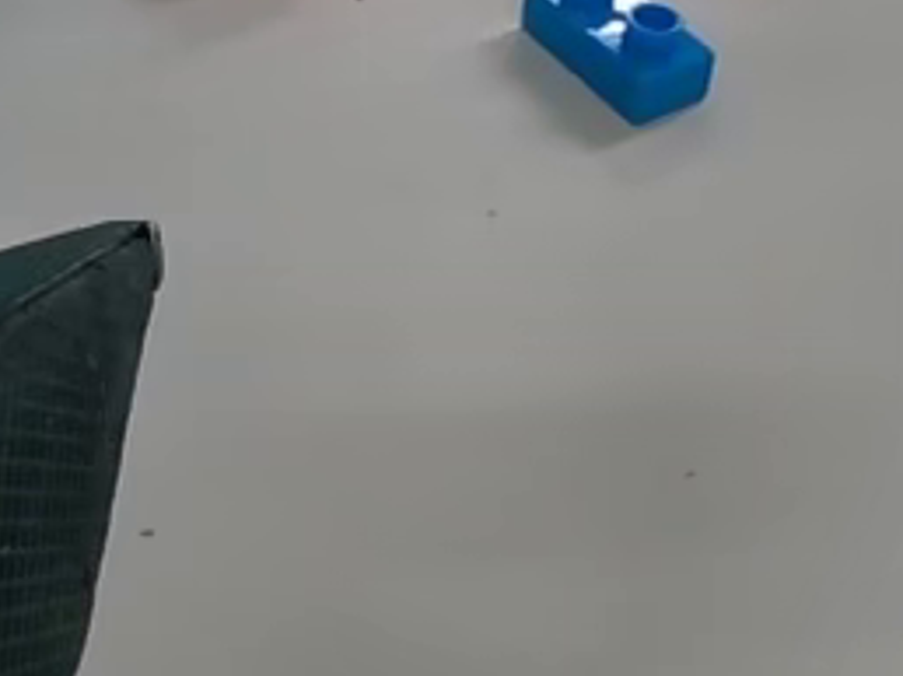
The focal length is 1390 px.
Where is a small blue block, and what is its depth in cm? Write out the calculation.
Location: (617, 36)
Endpoints: (584, 77), (651, 1)
Size in pixels = sqrt((651 - 584)^2 + (77 - 1)^2) = 101 px
True size ≈ 1.6 cm
Distance = focal length * true size / size in pixels = 1390 * 1.6 / 101 = 22.0 cm
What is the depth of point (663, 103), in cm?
21.1
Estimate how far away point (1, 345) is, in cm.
7.3
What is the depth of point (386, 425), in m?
0.16
